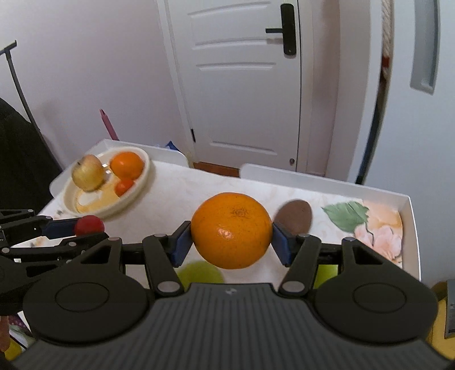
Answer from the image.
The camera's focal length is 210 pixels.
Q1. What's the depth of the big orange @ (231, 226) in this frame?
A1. 4.6 inches.

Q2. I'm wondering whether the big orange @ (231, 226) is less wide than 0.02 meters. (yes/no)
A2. No.

